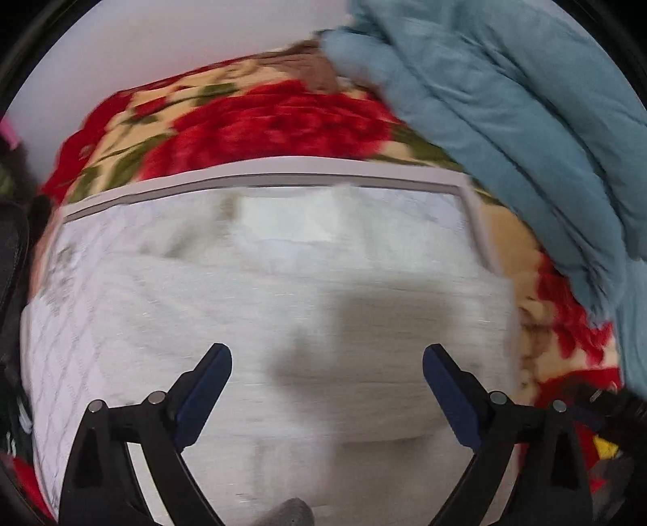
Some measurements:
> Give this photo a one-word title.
Fabrics
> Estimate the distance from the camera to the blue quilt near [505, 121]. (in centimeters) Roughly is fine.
25
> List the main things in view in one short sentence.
A white cloth lies on a pale-framed board, with a red and yellow floral blanket under it, a puffy blue quilt at the upper right, and two dark gripper jaws in front.
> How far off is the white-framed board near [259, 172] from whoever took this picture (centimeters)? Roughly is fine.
33
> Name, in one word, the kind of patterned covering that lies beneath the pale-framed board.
Blanket
